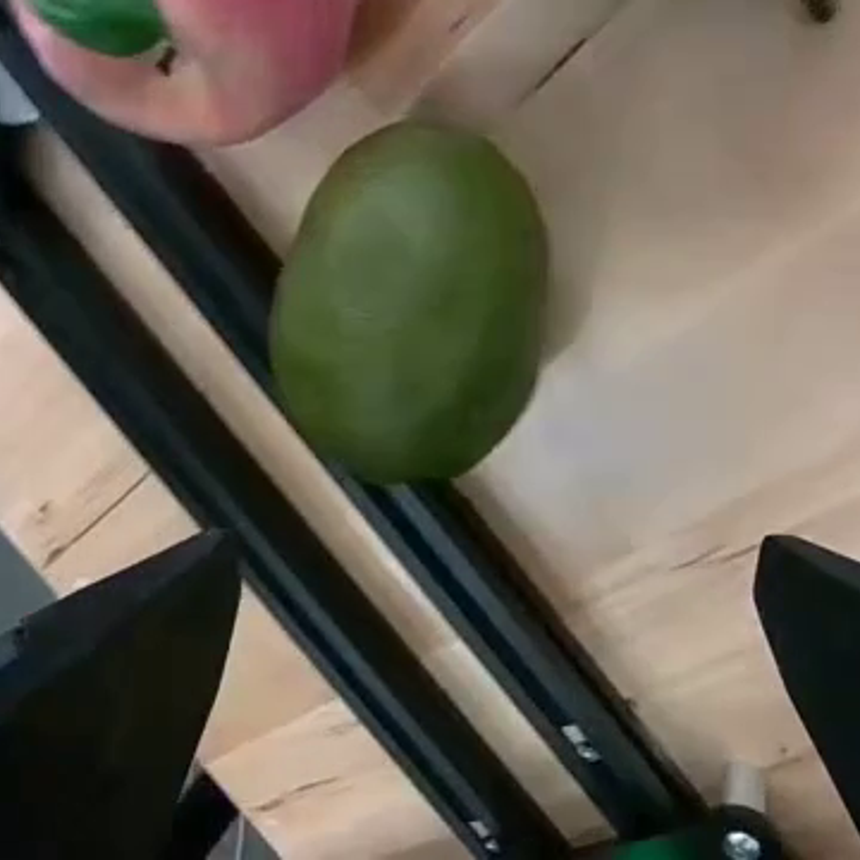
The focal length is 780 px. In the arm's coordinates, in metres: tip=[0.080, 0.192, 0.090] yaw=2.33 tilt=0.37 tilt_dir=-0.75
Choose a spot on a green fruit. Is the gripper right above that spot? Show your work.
Green fruit: pixel (431, 385)
Where the gripper would land: (634, 366)
Error right in the picture ≈ -0.038 m
Error up in the picture ≈ 0.005 m (measured in the arm's xy plane; from this camera angle, the point appears below the landing spot)
Picture right, in the arm's axes = (cos(yaw), sin(yaw)) = (cos(2.33), sin(2.33)) = (-0.688, 0.725)
Picture up, in the arm's axes = (-sin(yaw), cos(yaw)) = (-0.725, -0.688)
Move = error right · picture right + error up · picture up = -0.038 · (-0.688, 0.725) + 0.005 · (-0.725, -0.688) = (0.023, -0.031) m
Target = tip + move = (0.080, 0.192) + (0.023, -0.031) = (0.103, 0.161) m
Distance to move = √(0.023² + (-0.031)²) = 0.039 m
Lined up (within 0.02 m)? 0.039 ≥ 0.02, so no
